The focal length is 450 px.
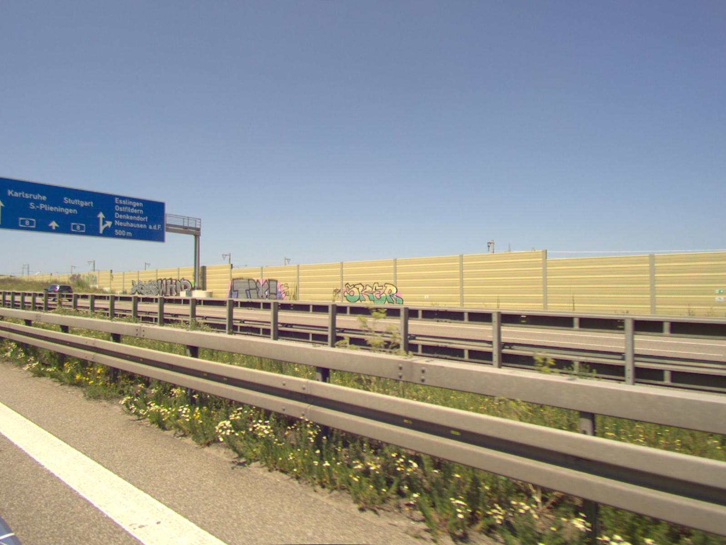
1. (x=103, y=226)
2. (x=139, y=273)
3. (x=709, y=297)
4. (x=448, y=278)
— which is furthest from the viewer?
(x=139, y=273)

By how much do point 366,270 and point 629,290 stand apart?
16525 millimetres

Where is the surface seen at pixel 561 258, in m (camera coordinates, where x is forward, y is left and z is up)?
(25.95, -10.92, 0.78)

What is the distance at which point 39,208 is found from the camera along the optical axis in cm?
3471

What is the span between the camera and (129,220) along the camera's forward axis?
133 feet

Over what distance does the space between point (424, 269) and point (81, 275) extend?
65.2m

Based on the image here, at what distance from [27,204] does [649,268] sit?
42.5 m

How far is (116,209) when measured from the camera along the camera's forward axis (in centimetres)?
3972

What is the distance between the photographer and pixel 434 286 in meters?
30.6

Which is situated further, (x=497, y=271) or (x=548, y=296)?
(x=497, y=271)

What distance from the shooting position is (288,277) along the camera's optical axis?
129 ft

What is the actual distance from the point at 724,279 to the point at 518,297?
30.0 ft

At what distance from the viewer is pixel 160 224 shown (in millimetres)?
43131

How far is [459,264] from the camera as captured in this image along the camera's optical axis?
29562mm

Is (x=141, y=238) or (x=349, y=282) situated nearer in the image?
(x=349, y=282)

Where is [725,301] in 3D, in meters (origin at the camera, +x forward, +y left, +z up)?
(21.83, -16.29, -1.29)

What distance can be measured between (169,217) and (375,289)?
81.1 ft

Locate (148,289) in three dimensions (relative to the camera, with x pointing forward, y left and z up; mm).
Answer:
(54949, 26958, -2049)

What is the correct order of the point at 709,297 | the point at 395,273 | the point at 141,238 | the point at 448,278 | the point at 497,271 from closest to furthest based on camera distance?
the point at 709,297 < the point at 497,271 < the point at 448,278 < the point at 395,273 < the point at 141,238

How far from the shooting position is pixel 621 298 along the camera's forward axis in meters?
24.2

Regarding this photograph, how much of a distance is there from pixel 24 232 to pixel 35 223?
42.9 inches

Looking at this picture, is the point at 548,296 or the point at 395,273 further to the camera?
the point at 395,273

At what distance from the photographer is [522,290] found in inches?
1069
